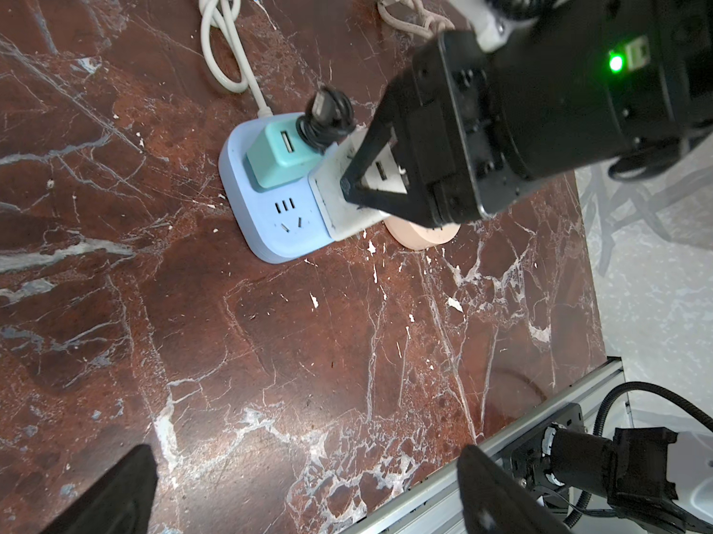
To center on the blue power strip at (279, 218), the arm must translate left.
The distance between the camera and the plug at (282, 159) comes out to 193 millimetres.
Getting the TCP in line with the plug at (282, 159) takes 14 millimetres to the left and 64 millimetres up.
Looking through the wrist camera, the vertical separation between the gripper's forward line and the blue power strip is 24 millimetres up.
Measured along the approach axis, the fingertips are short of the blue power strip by 164 millimetres.
